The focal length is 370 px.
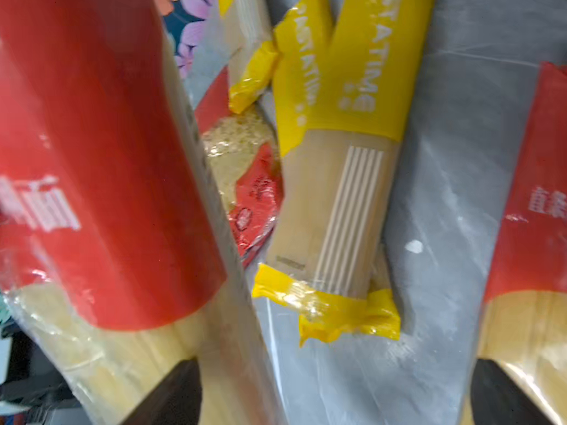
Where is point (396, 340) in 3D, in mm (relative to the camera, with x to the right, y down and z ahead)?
(79, 81, 255)

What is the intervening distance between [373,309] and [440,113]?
137mm

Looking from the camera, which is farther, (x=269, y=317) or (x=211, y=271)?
(x=269, y=317)

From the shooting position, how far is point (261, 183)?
13.54 inches

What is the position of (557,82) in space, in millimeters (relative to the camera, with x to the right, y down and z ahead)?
(139, -62, 165)

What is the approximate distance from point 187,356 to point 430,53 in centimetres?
25.6

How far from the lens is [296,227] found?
10.91 inches

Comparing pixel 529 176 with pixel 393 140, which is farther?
pixel 393 140

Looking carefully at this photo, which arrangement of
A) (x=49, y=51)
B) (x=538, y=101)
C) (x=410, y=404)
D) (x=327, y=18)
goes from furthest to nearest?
1. (x=327, y=18)
2. (x=410, y=404)
3. (x=538, y=101)
4. (x=49, y=51)

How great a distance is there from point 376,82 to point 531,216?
0.451 ft

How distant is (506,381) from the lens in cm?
8.0

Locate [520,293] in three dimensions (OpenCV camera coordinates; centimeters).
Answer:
(11.8, 3.8, 17.5)

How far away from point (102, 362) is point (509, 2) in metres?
0.28

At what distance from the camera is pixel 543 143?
6.67 inches

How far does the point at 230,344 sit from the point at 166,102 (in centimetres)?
6.5

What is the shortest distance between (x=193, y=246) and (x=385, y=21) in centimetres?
24.5

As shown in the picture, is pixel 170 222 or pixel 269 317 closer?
pixel 170 222

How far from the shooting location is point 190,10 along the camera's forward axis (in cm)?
63.5

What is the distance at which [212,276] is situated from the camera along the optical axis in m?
0.10

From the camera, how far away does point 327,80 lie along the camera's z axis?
0.29 metres

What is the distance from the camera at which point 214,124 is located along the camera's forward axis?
41.9cm

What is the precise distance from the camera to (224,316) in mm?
105

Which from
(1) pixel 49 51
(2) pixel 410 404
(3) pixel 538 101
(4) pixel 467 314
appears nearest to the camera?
(1) pixel 49 51
